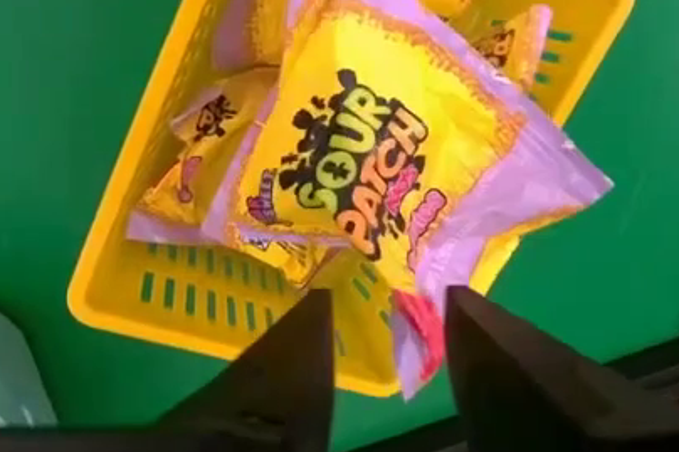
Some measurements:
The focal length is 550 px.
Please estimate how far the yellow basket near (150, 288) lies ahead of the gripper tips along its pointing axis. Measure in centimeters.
~5 cm
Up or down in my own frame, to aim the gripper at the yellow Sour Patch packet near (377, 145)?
Up
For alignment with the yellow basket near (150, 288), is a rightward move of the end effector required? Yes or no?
No
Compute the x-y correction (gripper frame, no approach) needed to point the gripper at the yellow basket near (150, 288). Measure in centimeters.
Left 7 cm, then down 2 cm
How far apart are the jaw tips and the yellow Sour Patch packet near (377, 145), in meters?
~0.04 m
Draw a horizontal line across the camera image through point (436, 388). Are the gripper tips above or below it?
Above
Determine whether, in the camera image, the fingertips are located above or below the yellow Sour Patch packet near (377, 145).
Below
